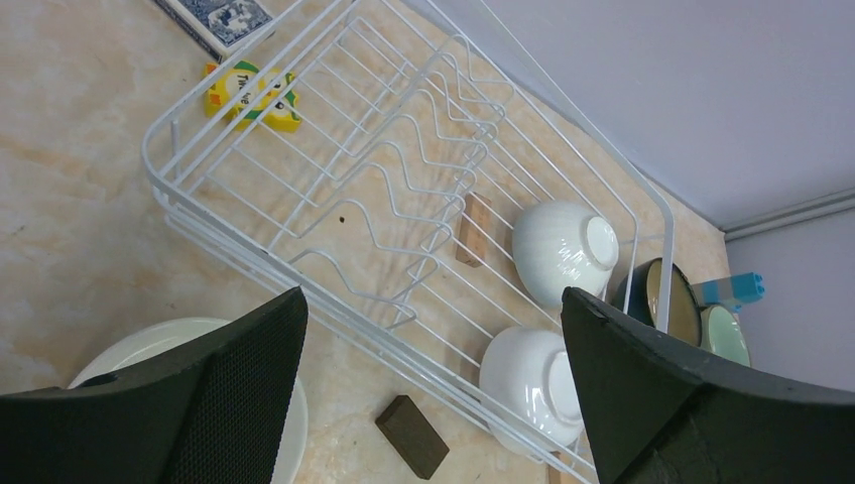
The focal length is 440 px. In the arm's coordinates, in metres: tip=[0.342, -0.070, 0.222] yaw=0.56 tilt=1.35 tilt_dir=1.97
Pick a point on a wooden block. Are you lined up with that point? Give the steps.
Wooden block: pixel (401, 422)
Going straight down, the gripper lands at: (266, 368)
Gap right in the image ≈ 0.103 m
Gap up in the image ≈ -0.033 m
Image right, in the arm's axes = (cos(yaw), sin(yaw)) = (cos(0.56), sin(0.56)) = (0.847, 0.531)
Image up, in the arm's axes = (-sin(yaw), cos(yaw)) = (-0.531, 0.847)
Move = gap right · image right + gap up · image up = 0.103 · (0.847, 0.531) + (-0.033) · (-0.531, 0.847) = (0.105, 0.027) m
New position = tip + move = (0.342, -0.070) + (0.105, 0.027) = (0.447, -0.043) m
Length of the move = √(0.105² + 0.027²) = 0.108 m
Lined up (within 0.02 m)? 0.108 ≥ 0.02, so no
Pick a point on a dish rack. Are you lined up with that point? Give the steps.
Dish rack: pixel (322, 206)
Going straight down, the gripper lands at: (266, 368)
Gap right in the image ≈ 0.023 m
Gap up in the image ≈ 0.133 m
Image right, in the arm's axes = (cos(yaw), sin(yaw)) = (cos(0.56), sin(0.56)) = (0.847, 0.531)
Image up, in the arm's axes = (-sin(yaw), cos(yaw)) = (-0.531, 0.847)
Move = gap right · image right + gap up · image up = 0.023 · (0.847, 0.531) + 0.133 · (-0.531, 0.847) = (-0.051, 0.125) m
New position = tip + move = (0.342, -0.070) + (-0.051, 0.125) = (0.291, 0.055) m
Length of the move = √((-0.051)² + 0.125²) = 0.135 m
Lined up (within 0.02 m)? 0.135 ≥ 0.02, so no
